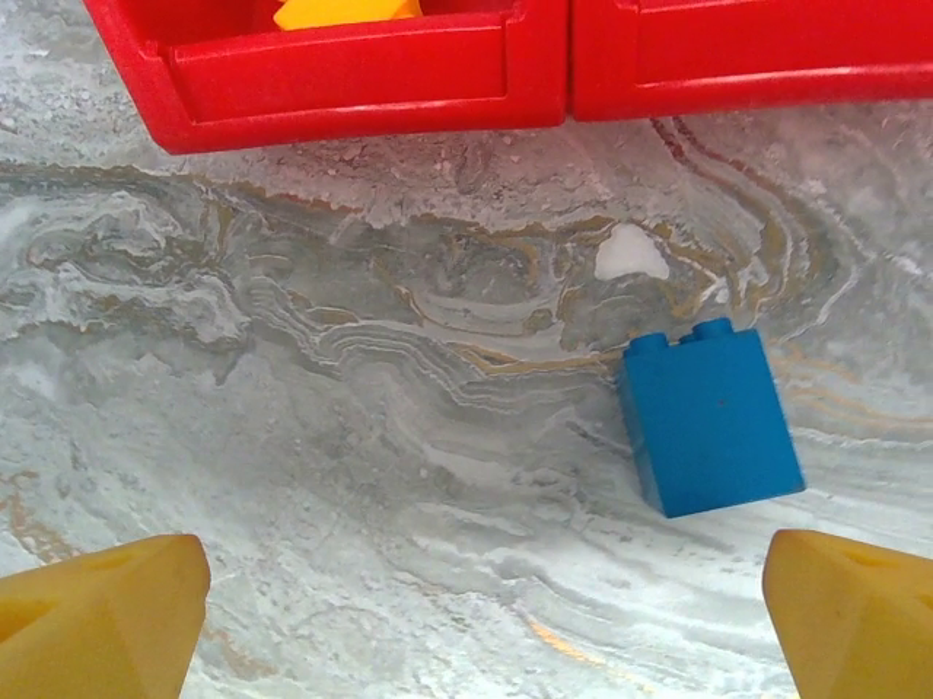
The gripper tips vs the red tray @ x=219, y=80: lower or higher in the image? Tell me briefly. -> In the image, the gripper tips appear lower than the red tray @ x=219, y=80.
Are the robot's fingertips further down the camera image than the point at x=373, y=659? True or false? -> False.
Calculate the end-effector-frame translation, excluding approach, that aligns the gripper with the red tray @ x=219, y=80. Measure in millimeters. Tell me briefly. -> The move is 71 millimetres left and 71 millimetres up.
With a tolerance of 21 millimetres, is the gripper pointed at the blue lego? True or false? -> False.
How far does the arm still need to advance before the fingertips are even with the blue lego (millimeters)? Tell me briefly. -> That'd be 47 millimetres.
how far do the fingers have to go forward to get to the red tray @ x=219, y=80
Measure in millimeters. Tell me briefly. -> 100 millimetres in the pointing direction.
